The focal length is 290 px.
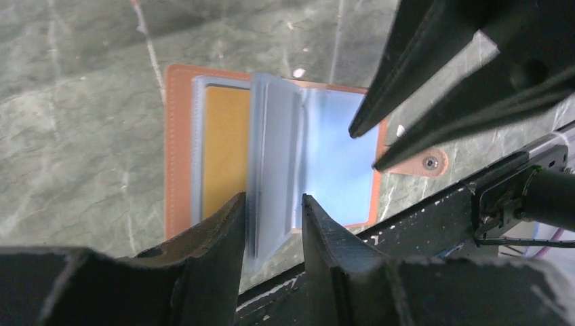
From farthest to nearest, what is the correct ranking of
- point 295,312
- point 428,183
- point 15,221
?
point 428,183, point 295,312, point 15,221

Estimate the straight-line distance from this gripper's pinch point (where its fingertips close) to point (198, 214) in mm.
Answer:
47

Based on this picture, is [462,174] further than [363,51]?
Yes

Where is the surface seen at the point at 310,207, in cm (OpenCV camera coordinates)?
(0.9, 1.7, 11.9)

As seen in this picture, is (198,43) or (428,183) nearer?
(198,43)

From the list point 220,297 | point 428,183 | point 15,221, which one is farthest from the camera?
point 428,183

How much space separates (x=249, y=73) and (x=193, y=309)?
0.142m

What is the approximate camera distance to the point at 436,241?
0.294 meters

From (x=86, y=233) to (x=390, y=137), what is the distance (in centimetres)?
21.7

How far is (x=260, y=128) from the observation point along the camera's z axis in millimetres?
136

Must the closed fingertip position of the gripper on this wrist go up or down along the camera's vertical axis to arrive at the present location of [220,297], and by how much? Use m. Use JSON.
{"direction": "down", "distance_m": 0.022}

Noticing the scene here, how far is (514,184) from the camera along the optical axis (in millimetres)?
331

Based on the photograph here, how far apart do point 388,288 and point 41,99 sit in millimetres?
164

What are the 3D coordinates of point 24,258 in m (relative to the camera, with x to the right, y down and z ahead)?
(-0.031, 0.011, 0.034)

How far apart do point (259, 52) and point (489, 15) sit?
0.381ft

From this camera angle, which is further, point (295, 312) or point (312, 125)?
point (295, 312)

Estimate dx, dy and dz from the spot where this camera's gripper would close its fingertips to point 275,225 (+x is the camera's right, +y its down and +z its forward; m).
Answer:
(0.000, 0.017, 0.017)

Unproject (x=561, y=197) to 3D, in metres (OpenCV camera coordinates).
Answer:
(0.290, 0.034, 0.306)

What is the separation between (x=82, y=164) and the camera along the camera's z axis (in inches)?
5.64

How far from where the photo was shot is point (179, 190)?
0.536ft

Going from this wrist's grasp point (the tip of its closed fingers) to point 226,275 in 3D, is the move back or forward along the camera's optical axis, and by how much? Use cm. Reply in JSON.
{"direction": "back", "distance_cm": 5.7}

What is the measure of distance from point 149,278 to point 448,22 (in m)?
0.129

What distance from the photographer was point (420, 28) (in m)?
0.108

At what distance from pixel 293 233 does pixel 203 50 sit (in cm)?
13.3

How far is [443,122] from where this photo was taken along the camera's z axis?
11.3cm

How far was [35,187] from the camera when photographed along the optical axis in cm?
13.6

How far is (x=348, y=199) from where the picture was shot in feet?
0.731
